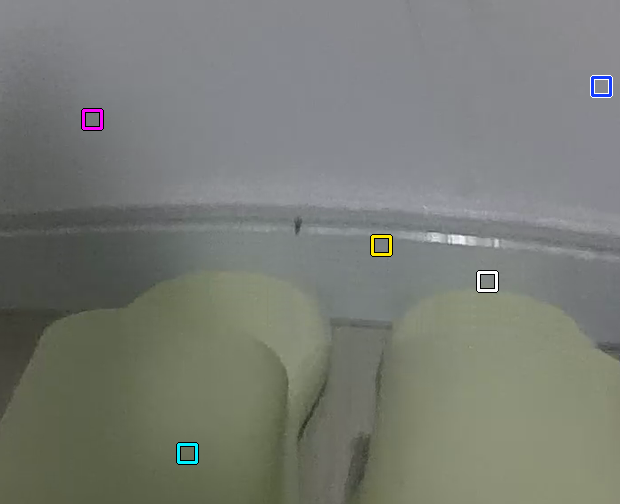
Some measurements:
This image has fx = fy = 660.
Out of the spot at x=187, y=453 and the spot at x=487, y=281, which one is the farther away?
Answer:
The spot at x=487, y=281.
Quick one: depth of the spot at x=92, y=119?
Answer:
About 33.9 cm.
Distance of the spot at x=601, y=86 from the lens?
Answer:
About 29.9 cm.
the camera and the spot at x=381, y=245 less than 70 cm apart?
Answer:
Yes.
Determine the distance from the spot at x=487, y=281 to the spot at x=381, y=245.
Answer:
About 5.6 cm.
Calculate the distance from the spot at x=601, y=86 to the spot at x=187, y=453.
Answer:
About 26.6 cm.
